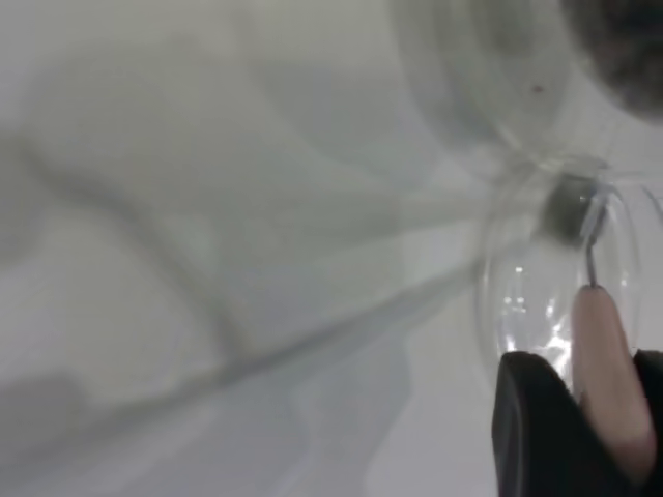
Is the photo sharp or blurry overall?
Rather blurry
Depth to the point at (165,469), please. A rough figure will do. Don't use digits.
Twelve centimetres
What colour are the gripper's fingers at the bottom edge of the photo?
Black
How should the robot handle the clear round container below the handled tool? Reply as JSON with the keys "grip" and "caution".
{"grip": "gentle", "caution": "avoid knocking it with the tool, as it may tip or break"}
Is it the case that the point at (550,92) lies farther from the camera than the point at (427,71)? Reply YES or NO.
YES
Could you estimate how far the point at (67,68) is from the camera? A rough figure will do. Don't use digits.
Eleven centimetres
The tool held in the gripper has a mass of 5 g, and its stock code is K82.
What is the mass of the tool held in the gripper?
5 g
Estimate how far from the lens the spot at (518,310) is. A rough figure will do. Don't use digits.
Twenty centimetres
